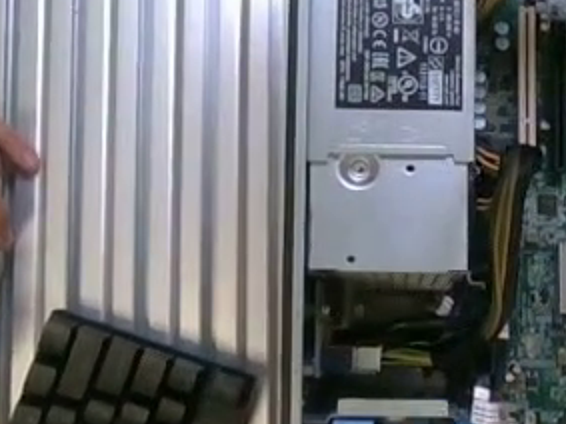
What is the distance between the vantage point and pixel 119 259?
0.490 meters

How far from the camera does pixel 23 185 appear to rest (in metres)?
0.505

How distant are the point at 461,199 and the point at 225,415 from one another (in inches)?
8.12

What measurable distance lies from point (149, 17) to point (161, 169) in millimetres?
94

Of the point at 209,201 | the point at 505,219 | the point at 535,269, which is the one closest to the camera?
the point at 505,219

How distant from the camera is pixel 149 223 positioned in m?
0.491

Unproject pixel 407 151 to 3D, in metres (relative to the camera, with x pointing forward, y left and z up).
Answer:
(0.311, -0.049, 0.024)

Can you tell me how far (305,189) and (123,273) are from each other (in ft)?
0.677

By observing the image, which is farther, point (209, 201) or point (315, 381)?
point (209, 201)

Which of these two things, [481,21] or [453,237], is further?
[481,21]

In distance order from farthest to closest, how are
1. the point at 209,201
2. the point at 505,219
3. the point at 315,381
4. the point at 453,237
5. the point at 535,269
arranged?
the point at 209,201, the point at 535,269, the point at 505,219, the point at 315,381, the point at 453,237

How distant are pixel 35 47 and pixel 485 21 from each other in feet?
0.901

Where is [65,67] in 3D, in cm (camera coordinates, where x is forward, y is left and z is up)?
(51.2, 12.8, 8.5)

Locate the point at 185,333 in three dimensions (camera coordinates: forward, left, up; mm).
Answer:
(479, 57, -72)

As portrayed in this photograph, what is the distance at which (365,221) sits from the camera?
310 mm

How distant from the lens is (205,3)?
19.97 inches

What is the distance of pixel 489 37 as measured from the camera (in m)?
0.458

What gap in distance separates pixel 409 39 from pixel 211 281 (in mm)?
218

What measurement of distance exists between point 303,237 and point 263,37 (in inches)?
8.76

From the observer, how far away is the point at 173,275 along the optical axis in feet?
1.591

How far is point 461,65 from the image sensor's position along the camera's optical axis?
315mm

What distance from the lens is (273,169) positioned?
1.594 feet

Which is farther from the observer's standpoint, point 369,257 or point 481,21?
point 481,21
